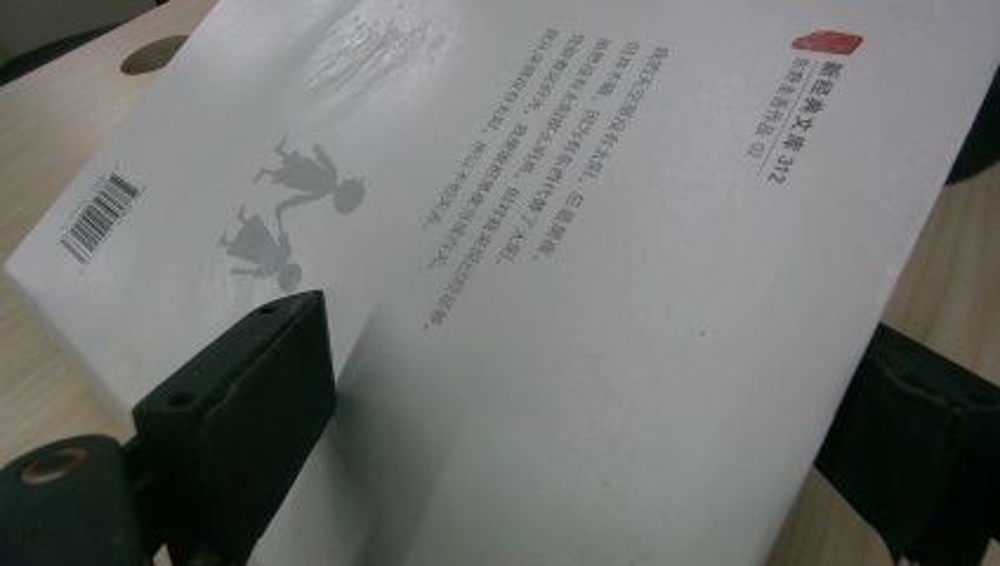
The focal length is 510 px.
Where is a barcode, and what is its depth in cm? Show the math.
Location: (109, 206)
Endpoints: (71, 252), (126, 181)
Size in the image = sqrt((126 - 71)^2 + (252 - 181)^2) = 90 px
Physical size ≈ 2.7 cm
Distance = focal length * physical size / size in the image = 510 * 2.7 / 90 = 15.3 cm
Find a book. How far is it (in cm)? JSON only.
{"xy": [593, 194], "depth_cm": 10.3}
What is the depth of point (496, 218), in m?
0.108
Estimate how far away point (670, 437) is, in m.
0.084
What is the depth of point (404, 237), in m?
0.113
